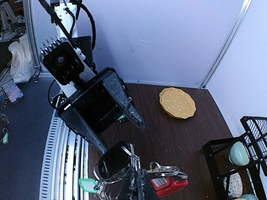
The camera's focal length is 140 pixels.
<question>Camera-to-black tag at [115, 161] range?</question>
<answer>4.2 inches.</answer>
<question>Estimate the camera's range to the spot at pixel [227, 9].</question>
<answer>20.2 inches.</answer>
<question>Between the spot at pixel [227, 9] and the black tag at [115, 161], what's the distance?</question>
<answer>31.9 inches.</answer>
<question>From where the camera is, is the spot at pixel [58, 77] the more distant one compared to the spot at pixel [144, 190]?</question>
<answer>Yes.</answer>
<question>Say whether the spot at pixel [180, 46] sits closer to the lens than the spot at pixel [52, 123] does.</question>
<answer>No.</answer>
